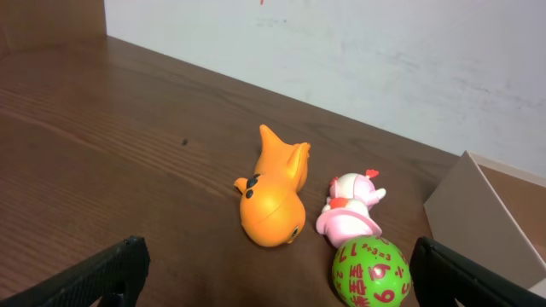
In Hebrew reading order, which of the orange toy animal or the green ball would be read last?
the orange toy animal

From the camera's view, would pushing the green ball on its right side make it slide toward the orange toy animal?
yes

